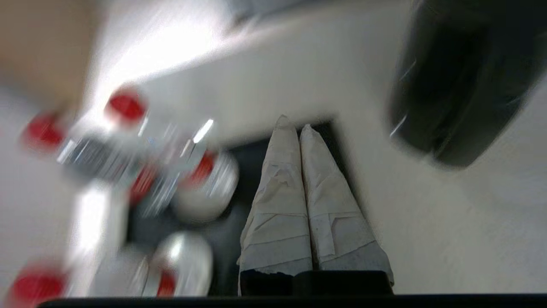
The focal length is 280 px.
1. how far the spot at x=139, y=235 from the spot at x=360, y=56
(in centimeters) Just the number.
45.1
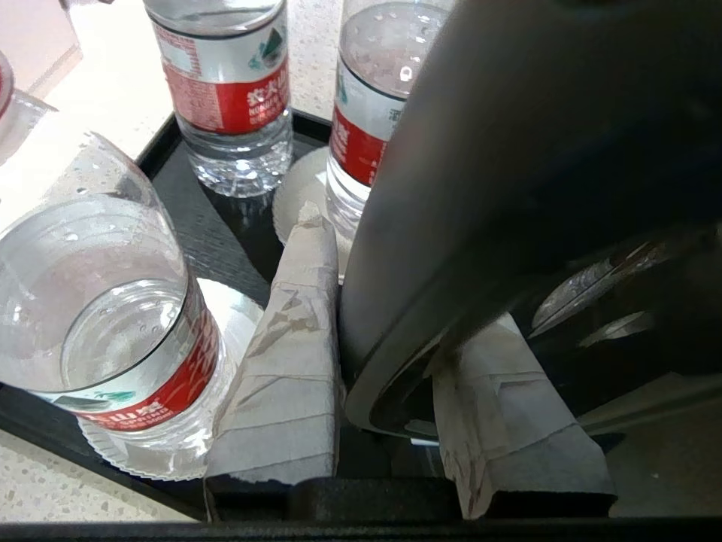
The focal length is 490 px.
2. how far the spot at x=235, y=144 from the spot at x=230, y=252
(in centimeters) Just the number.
6.0
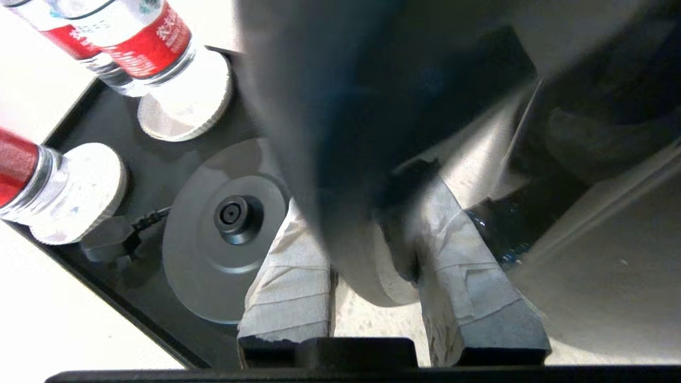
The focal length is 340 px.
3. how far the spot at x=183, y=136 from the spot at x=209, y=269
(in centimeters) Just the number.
13.0
